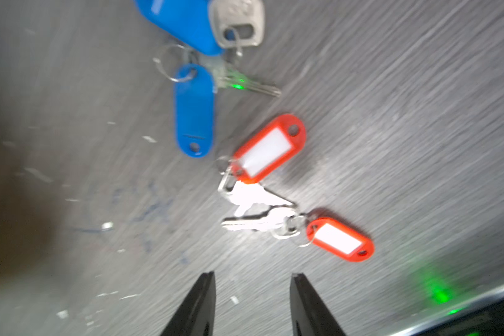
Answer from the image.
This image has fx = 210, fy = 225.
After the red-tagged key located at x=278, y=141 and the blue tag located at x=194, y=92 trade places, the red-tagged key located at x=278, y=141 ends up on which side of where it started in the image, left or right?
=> left
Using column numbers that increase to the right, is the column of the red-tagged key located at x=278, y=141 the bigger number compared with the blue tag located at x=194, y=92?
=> yes
